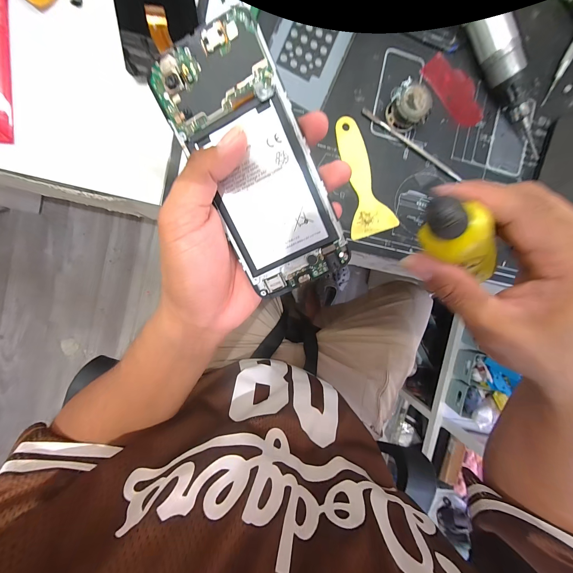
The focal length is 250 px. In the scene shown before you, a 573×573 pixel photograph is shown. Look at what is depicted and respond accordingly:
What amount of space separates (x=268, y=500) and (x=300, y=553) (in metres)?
0.035

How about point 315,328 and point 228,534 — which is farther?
point 315,328

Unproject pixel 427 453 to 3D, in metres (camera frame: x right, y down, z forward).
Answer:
(0.483, 0.570, 0.857)

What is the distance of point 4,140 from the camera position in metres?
0.224

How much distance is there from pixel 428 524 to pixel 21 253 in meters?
1.369

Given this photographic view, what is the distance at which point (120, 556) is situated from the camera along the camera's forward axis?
137mm

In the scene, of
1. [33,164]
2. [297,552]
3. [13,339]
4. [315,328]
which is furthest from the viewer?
[13,339]

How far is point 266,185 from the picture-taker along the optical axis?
0.164 m

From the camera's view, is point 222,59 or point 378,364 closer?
point 222,59

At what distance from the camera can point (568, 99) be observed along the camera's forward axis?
0.290 metres

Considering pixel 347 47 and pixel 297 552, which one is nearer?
pixel 297 552

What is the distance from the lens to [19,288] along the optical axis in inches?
37.13

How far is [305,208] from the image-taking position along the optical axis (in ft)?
0.541

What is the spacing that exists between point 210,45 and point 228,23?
15 millimetres

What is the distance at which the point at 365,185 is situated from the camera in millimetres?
269

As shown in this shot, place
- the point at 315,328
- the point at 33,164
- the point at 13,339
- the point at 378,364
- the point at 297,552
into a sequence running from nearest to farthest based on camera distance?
1. the point at 297,552
2. the point at 33,164
3. the point at 378,364
4. the point at 315,328
5. the point at 13,339

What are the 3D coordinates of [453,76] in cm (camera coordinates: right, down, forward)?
(18.1, -22.8, 27.3)

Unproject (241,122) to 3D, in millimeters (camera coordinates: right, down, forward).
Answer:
(-28, -100, 153)

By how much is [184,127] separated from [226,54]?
0.154 feet

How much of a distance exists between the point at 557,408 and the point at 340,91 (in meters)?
0.325

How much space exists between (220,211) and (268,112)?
6.7cm

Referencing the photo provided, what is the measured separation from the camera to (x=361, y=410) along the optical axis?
46.2 cm

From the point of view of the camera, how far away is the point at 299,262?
0.582 ft
